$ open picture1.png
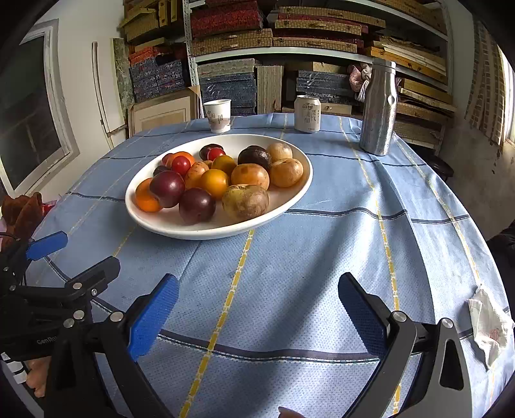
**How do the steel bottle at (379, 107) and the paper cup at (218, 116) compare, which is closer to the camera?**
The steel bottle is in front.

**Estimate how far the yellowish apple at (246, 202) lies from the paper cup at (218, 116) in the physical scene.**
About 0.369m.

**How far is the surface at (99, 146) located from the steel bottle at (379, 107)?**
Best guess: 1.626m.

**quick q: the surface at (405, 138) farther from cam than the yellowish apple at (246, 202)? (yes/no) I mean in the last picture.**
Yes

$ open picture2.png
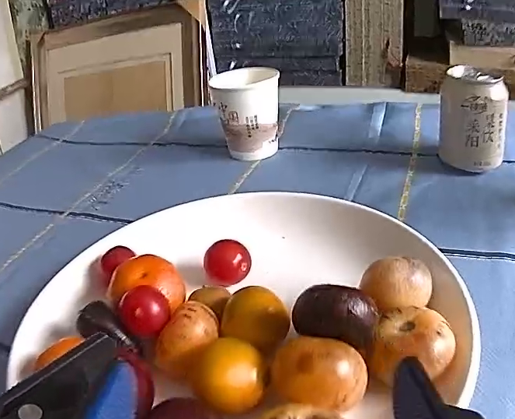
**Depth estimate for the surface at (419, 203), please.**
The surface at (419, 203) sits about 0.385m away.

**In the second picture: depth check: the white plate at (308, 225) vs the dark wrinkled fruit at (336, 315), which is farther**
My answer is the white plate.

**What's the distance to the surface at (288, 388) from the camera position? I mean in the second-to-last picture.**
About 0.093m from the camera.

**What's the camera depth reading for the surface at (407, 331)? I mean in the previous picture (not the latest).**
I'd estimate 0.052m.

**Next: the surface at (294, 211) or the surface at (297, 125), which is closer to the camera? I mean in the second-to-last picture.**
The surface at (294, 211) sits closer.

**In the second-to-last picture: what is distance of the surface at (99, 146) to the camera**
It's roughly 1.038m from the lens.

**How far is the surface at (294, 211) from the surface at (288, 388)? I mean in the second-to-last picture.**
Straight line: 0.184m.

